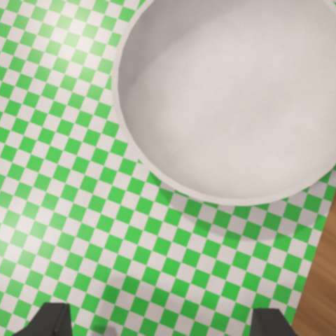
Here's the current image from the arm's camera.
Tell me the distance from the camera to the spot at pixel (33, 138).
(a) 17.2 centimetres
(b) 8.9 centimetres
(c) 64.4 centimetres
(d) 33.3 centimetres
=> (a)
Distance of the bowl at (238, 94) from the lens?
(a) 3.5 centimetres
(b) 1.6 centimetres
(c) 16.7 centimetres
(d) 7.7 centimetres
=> (c)
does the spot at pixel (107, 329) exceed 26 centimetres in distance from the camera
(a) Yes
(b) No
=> (b)
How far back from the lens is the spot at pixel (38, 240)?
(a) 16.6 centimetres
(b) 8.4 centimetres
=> (a)
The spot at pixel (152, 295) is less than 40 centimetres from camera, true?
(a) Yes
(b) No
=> (a)
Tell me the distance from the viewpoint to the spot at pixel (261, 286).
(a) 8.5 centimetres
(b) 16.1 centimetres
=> (b)
